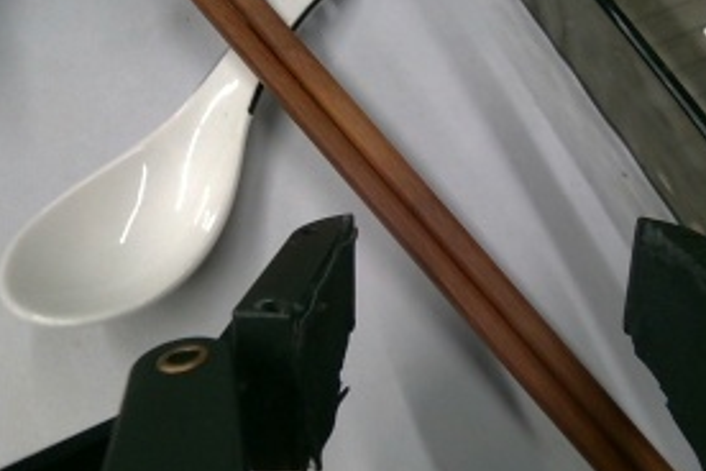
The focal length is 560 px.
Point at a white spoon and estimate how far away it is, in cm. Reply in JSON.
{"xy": [116, 244], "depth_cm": 13.1}
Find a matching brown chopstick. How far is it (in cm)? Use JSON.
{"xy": [438, 244], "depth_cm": 12.3}
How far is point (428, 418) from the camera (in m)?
0.119
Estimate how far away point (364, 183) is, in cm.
12.7
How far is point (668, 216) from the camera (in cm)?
13.5
